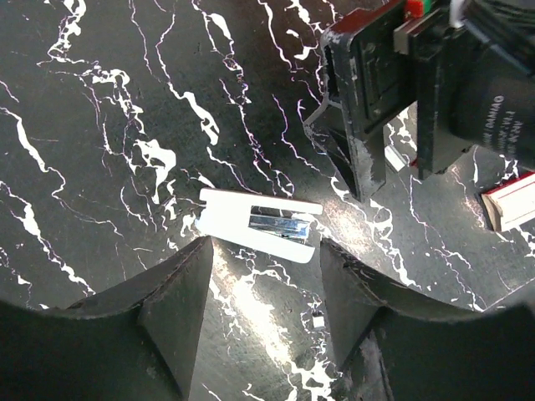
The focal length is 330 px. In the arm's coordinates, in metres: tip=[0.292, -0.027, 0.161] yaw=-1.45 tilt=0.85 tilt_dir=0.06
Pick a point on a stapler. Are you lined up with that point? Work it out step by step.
Stapler: at (261, 224)
Going straight down, the gripper lands at: (255, 223)
Offset right in the picture ~ 0.005 m
Offset up in the picture ~ -0.002 m
Picture right, in the arm's axes = (cos(yaw), sin(yaw)) = (cos(-1.45), sin(-1.45)) = (0.121, -0.993)
Picture up, in the arm's axes = (-sin(yaw), cos(yaw)) = (0.993, 0.121)
Move = offset right * picture right + offset up * picture up = 0.005 * (0.121, -0.993) + (-0.002) * (0.993, 0.121) = (-0.001, -0.005) m
Goal = tip + move = (0.292, -0.027) + (-0.001, -0.005) = (0.291, -0.032) m
Length of the move = sqrt((-0.001)**2 + (-0.005)**2) = 0.005 m
Lined up (within 0.02 m)? 0.005 < 0.02, so yes
